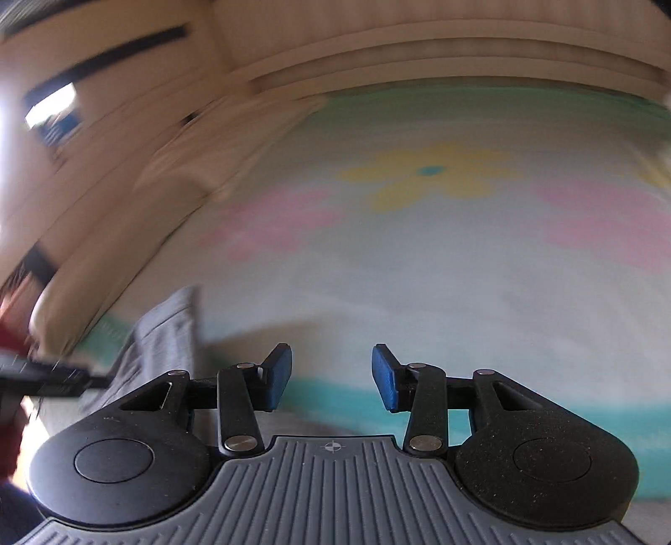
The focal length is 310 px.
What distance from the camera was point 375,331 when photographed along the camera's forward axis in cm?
30.3

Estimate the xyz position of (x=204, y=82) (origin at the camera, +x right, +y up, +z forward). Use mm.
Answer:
(-488, 827, 1009)

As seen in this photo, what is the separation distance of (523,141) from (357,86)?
739 mm

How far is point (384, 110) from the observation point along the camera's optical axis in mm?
732

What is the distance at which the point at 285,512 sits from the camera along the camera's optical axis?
0.042 meters

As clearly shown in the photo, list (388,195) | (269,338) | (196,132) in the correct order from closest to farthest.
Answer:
(269,338) → (388,195) → (196,132)

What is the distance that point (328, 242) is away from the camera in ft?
1.394

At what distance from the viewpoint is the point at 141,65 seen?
30.40 inches

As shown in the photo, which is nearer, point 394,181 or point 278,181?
point 394,181

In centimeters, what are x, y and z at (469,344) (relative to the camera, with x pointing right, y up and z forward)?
(12.9, -5.0, 26.0)

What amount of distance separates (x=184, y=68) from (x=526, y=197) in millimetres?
1235

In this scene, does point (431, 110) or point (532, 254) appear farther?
point (431, 110)

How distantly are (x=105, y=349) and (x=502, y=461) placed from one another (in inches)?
22.25

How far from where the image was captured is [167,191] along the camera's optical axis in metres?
0.690

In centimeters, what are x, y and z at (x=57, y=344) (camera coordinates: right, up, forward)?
(-57.2, -12.0, 48.7)

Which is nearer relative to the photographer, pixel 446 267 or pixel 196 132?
pixel 446 267

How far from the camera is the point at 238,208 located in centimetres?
58.8

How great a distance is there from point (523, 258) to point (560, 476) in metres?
0.323

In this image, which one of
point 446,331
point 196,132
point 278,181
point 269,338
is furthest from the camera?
point 196,132

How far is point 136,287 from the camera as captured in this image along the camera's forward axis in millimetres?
527

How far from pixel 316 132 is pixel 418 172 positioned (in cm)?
38.3

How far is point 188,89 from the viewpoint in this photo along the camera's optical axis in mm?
960

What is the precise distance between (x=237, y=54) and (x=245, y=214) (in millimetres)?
977
